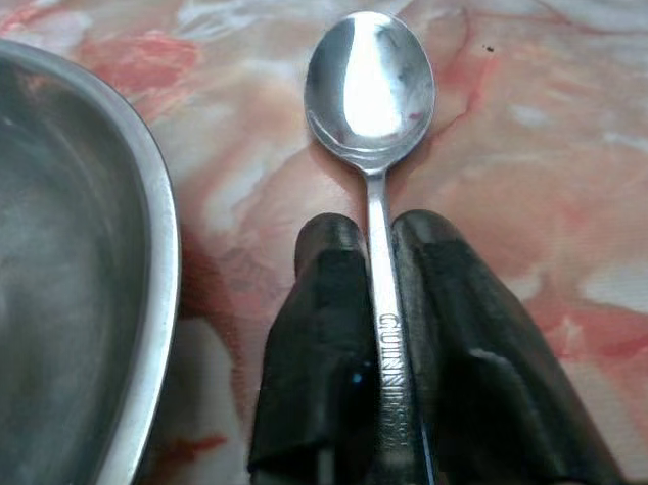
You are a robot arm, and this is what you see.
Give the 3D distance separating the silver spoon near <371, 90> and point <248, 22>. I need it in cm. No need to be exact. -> It comes to 8 cm.
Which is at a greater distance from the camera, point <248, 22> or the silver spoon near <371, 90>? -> Farther: point <248, 22>
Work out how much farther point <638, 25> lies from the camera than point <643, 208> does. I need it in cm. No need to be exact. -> 5 cm behind.
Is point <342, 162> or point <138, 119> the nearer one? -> That's point <138, 119>.
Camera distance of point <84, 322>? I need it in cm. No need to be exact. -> Looks like 10 cm.
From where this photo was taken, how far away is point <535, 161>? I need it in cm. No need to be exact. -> Somewhere near 12 cm.
